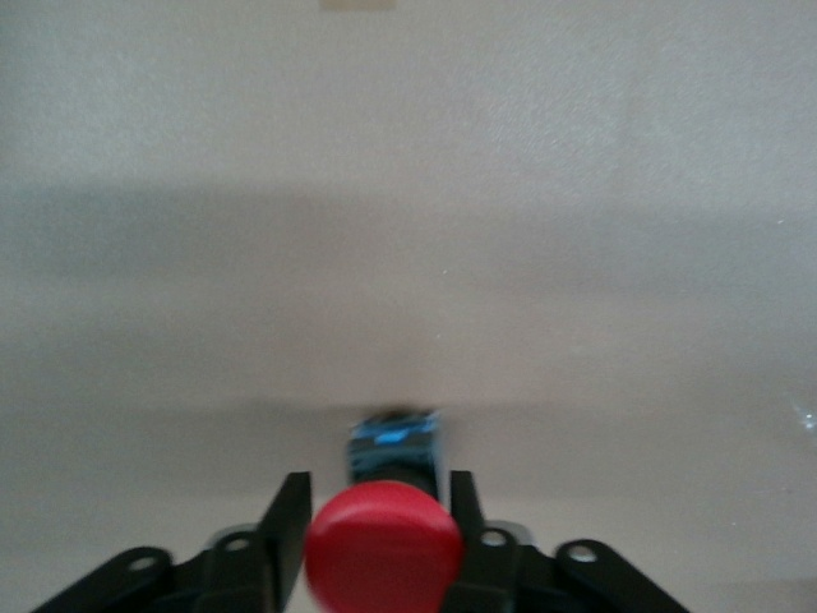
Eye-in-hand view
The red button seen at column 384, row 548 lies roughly 4.0cm from the fingertips.
